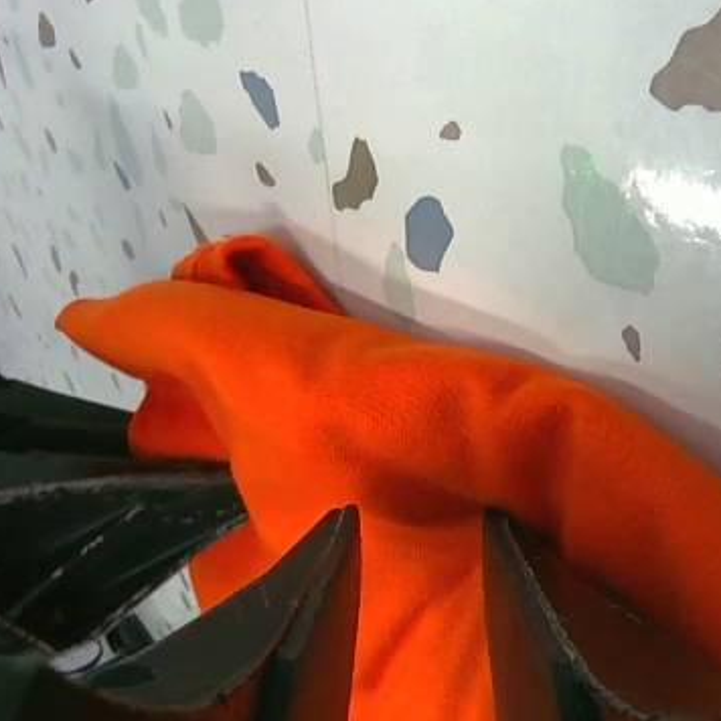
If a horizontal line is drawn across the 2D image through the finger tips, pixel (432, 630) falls below it.
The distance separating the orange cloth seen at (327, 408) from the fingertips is 2.8 centimeters.
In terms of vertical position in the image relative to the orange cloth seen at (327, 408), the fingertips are further down.
